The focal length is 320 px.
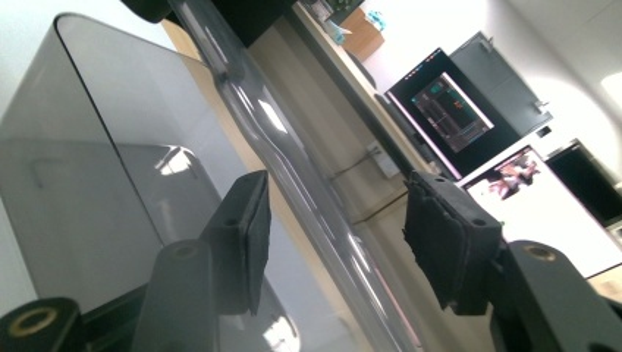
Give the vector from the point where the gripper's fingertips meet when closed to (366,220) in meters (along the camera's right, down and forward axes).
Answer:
(0.248, 0.203, 1.361)

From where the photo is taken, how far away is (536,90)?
3521mm

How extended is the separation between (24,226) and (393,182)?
132.8 centimetres

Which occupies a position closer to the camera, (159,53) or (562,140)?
(159,53)

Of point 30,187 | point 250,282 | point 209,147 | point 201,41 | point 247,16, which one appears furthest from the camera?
point 247,16

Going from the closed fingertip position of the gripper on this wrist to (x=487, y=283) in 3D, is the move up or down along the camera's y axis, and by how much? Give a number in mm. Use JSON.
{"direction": "down", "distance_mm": 18}

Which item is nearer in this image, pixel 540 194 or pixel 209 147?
pixel 209 147

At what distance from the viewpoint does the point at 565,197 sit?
1.39 metres

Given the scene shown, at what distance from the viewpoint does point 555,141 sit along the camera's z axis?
138.54 inches

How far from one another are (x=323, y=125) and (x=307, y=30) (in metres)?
0.46

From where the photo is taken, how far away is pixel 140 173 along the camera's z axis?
26.1cm

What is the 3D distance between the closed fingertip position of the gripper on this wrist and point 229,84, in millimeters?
62

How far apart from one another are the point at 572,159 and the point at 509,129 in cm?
264.6

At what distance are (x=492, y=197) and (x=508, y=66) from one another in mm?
2749

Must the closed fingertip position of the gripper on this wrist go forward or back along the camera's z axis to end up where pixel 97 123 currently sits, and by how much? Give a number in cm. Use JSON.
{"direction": "forward", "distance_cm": 2.3}

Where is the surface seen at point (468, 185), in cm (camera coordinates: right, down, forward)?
(77.9, 5.1, 156.4)

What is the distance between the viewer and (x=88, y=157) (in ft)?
0.46

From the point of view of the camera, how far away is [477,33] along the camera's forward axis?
3.67 meters

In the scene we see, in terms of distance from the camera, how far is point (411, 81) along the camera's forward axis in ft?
5.48

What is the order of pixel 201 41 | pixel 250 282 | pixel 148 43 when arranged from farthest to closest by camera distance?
pixel 148 43 → pixel 201 41 → pixel 250 282

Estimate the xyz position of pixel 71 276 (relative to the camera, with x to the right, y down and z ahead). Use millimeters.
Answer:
(-122, 52, 162)

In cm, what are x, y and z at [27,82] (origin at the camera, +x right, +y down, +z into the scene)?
(-14.5, -4.7, 16.2)

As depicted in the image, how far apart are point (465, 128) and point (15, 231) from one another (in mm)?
1700

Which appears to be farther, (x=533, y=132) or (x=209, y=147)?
(x=533, y=132)

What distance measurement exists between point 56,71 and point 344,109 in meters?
1.35

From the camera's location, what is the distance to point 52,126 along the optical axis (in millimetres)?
153

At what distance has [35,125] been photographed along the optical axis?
16.0cm
